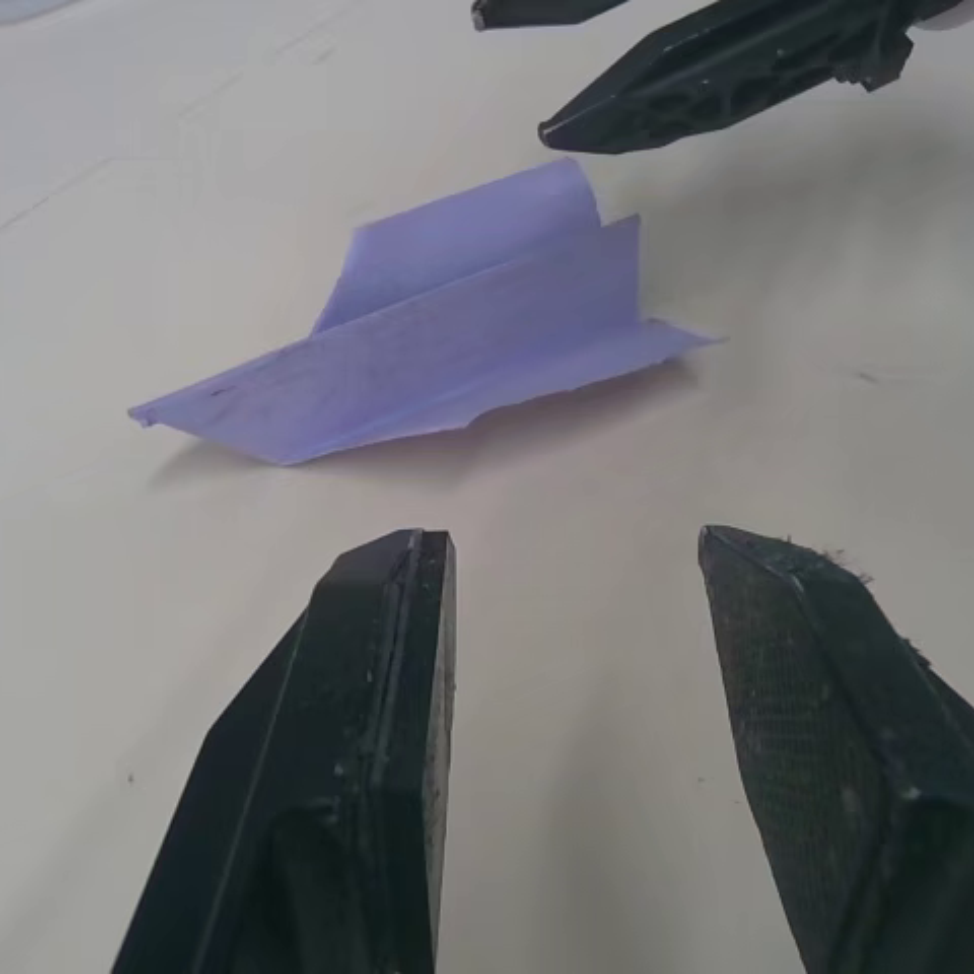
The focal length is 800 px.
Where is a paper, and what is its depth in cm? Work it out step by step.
Location: (488, 299)
Opposite edges: (134, 419), (638, 251)
Size in the image = sqrt((638 - 134)**2 + (419 - 251)**2) = 531 px
Real size ~ 14.2 cm
Distance from the camera = focal length * real size / size in the image = 800 * 14.2 / 531 = 21.4 cm
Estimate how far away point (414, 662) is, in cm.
6.7
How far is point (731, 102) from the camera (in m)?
0.182
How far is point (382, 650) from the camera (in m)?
0.067
